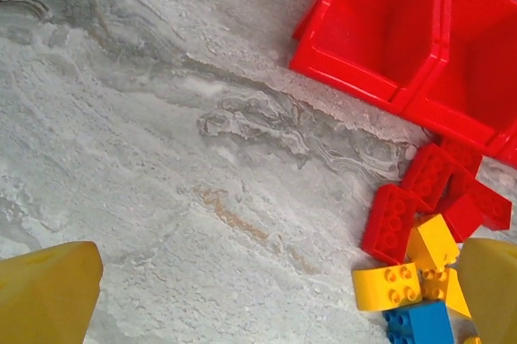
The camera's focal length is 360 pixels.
The longest side of the yellow lego at <387, 288> is approximately 5.7 centimeters.
The camera sees the blue brick at a depth of 28.1 centimeters.
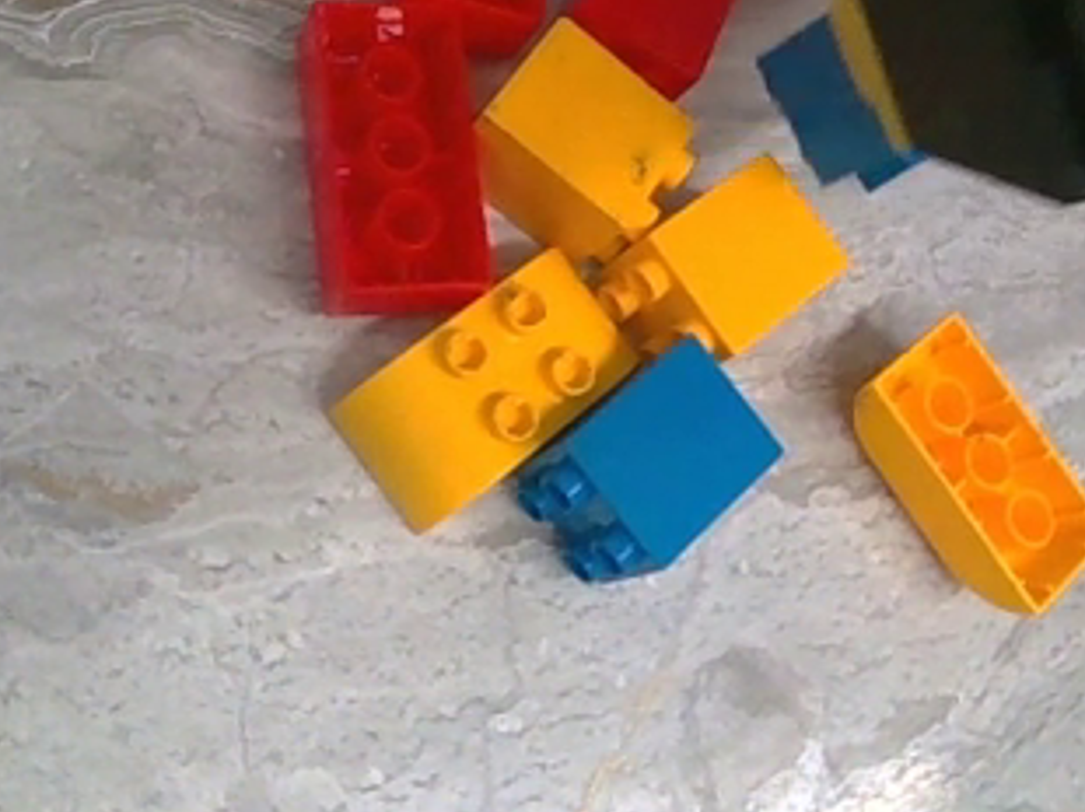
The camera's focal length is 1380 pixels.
The longest side of the blue lego brick at <649, 474> is approximately 4.8 centimeters.
The camera sees the blue lego brick at <649, 474> at a depth of 27.2 centimeters.
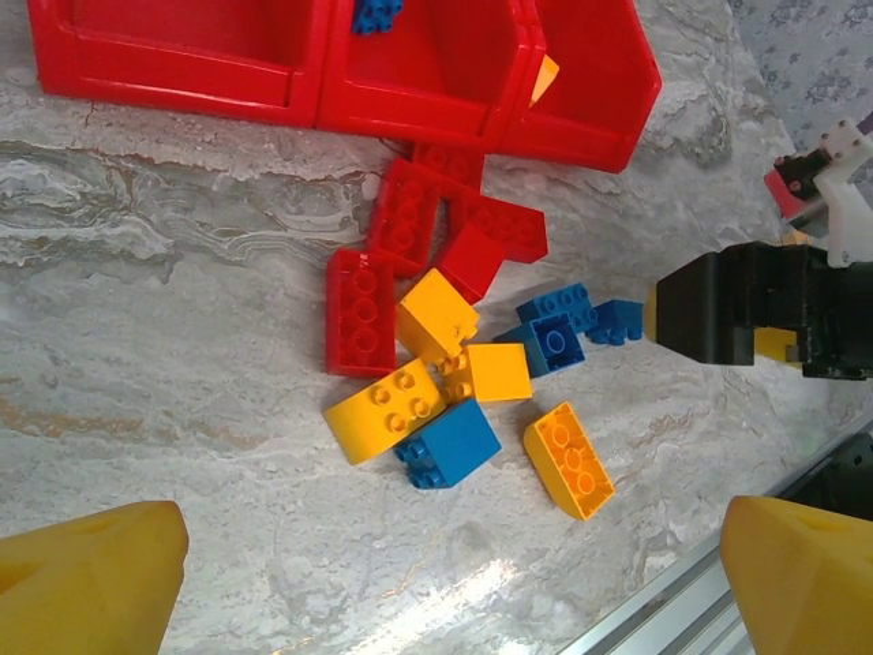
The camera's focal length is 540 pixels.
The longest side of the blue brick at <456, 442> is approximately 4.9 centimeters.
The camera sees the blue brick at <456, 442> at a depth of 27.2 centimeters.
